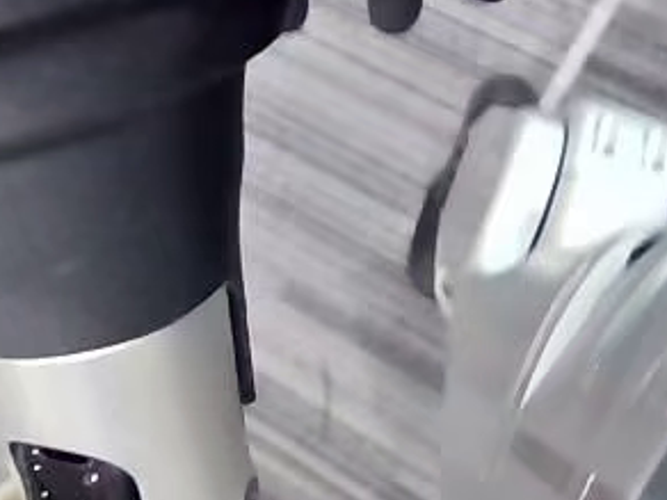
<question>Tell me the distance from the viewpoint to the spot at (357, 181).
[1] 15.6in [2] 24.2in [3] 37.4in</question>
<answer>[2]</answer>
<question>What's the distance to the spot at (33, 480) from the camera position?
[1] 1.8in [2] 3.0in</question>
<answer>[2]</answer>
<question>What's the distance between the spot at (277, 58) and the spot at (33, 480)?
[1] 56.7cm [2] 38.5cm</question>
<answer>[1]</answer>
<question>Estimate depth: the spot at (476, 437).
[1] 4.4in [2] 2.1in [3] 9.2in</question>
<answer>[3]</answer>
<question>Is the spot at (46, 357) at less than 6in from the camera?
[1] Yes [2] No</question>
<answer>[1]</answer>
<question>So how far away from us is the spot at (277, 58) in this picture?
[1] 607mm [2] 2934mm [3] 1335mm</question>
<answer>[1]</answer>
